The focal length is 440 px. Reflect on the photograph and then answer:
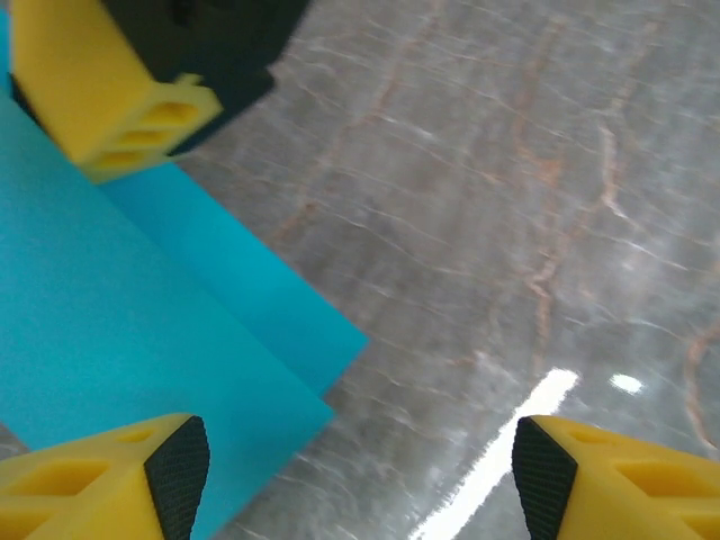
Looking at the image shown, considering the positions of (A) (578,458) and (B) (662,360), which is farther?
(B) (662,360)

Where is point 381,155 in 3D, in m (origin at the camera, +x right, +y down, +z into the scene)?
(0.010, -0.043, 0.167)

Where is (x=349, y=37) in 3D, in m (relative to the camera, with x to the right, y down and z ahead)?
(-0.002, -0.092, 0.174)

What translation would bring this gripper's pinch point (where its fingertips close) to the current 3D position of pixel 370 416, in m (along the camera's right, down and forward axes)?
(0.004, 0.014, 0.056)

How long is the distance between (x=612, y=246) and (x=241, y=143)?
0.481ft

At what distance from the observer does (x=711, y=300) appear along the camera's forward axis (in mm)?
171

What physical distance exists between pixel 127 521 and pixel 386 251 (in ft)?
0.376

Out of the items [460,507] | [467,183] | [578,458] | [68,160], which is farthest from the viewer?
[467,183]

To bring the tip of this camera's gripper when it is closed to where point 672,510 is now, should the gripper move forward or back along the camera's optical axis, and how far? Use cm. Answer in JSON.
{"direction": "back", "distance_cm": 3.6}

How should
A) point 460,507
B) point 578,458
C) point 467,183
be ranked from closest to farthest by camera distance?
point 578,458, point 460,507, point 467,183

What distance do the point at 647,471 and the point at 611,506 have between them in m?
0.016

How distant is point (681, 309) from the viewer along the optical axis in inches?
6.65

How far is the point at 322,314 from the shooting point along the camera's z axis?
0.153m

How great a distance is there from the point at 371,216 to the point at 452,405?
7.3 centimetres

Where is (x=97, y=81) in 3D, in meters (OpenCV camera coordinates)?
(-0.049, -0.036, 0.083)

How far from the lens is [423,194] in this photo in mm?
166

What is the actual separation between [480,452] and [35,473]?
12.9cm

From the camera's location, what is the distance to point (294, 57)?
0.558 feet

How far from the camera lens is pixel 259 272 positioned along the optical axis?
6.02 inches

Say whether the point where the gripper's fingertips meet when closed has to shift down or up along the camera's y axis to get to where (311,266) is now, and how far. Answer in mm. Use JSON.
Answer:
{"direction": "up", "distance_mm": 36}

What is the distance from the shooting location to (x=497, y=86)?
0.582ft

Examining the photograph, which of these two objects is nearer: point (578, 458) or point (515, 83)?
point (578, 458)

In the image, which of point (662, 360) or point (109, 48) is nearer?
point (109, 48)

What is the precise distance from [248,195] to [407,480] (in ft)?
0.369

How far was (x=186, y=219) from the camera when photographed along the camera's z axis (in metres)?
0.153

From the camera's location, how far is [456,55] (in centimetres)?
17.8

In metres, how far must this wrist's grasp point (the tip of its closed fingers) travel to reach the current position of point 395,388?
0.060
